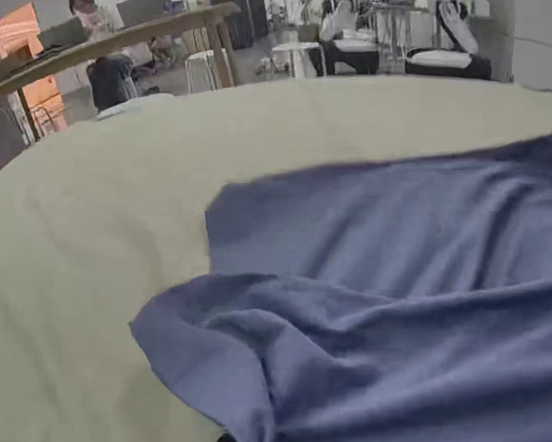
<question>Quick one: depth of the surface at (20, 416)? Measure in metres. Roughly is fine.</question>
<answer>approx. 0.16 metres</answer>
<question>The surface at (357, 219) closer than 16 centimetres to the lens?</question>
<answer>no</answer>
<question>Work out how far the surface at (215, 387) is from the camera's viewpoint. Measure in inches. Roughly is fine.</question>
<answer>approx. 6 inches</answer>
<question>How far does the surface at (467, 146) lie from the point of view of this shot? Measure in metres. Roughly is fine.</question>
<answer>approx. 0.44 metres</answer>
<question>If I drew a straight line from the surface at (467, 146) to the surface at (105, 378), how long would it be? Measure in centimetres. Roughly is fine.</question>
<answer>approx. 50 centimetres</answer>
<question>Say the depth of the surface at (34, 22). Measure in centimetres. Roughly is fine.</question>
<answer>approx. 495 centimetres</answer>
